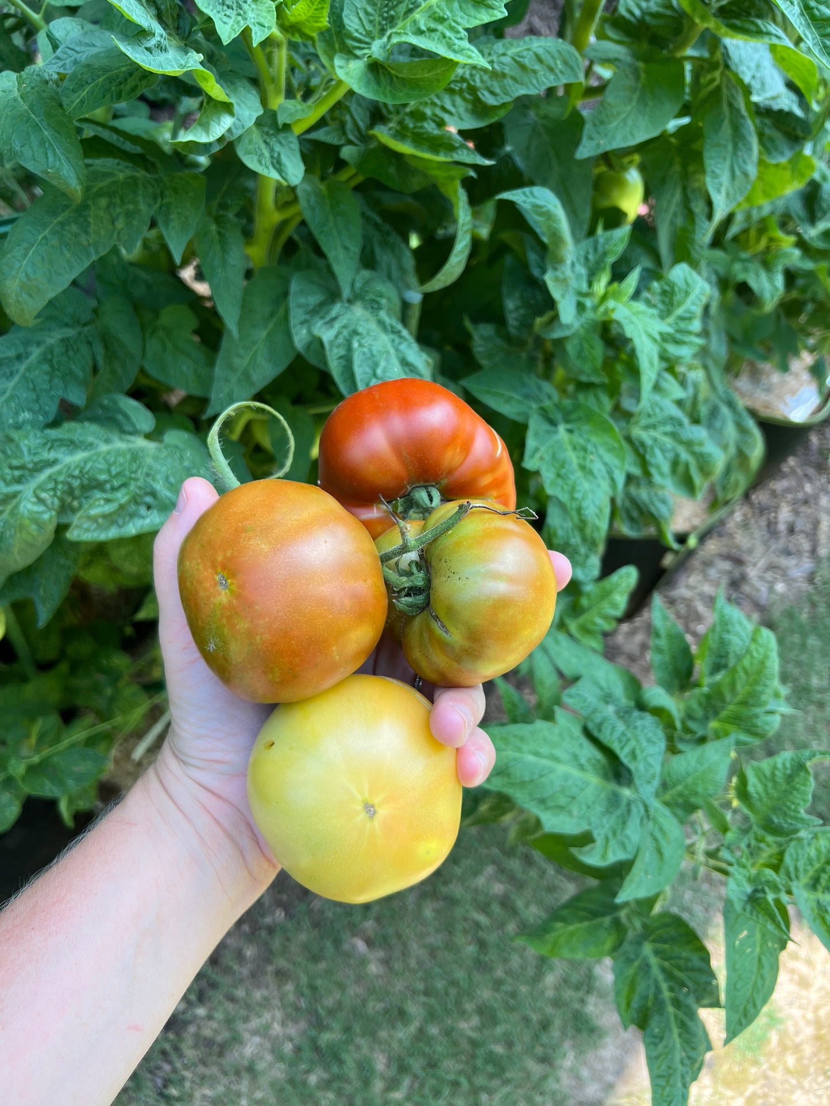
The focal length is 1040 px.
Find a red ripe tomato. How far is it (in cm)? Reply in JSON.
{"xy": [280, 590], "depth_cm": 34.7}
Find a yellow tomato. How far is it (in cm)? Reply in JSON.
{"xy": [354, 788], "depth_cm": 35.3}
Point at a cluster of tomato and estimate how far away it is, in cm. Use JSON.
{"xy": [339, 605], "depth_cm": 35.3}
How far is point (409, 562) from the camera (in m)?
0.390
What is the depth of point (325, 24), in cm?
40.5
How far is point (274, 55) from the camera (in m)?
0.424
